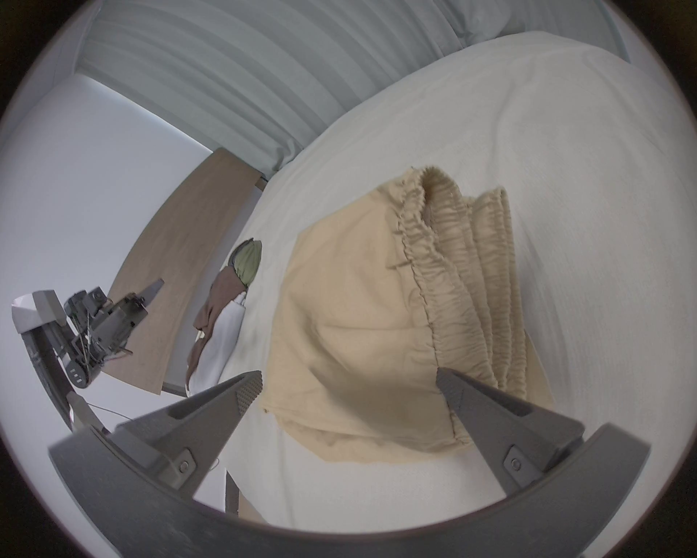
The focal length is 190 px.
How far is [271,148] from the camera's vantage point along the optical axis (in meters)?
1.05

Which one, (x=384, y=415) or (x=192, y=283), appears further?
(x=192, y=283)

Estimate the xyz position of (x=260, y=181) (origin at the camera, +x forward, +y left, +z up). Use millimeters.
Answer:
(1239, 651, 733)

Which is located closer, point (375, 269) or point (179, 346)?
point (375, 269)

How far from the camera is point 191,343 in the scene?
2.358ft

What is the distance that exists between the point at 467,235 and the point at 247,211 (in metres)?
1.33

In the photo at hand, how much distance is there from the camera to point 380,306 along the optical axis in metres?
0.15

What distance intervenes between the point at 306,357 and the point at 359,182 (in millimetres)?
287

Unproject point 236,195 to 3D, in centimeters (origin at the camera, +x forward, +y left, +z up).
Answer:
(107.1, 73.7, 55.6)

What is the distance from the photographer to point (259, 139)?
0.99 metres

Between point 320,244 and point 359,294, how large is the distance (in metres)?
0.10

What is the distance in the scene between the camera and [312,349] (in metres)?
0.16

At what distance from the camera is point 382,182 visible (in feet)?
0.85

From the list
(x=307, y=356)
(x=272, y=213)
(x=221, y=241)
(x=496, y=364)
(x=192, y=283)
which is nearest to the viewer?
(x=496, y=364)

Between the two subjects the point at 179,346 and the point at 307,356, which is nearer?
the point at 307,356

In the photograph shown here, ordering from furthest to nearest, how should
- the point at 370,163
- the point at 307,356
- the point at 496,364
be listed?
the point at 370,163 → the point at 307,356 → the point at 496,364

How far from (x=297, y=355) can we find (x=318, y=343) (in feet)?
0.08

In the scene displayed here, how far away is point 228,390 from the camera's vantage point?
6.2 cm

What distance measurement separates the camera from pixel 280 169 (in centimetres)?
119.5

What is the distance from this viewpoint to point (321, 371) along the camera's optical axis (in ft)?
0.48

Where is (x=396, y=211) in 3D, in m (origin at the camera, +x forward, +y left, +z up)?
(0.172, -0.047, 0.065)

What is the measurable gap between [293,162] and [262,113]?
41.0cm

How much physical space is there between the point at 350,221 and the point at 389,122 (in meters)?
0.36
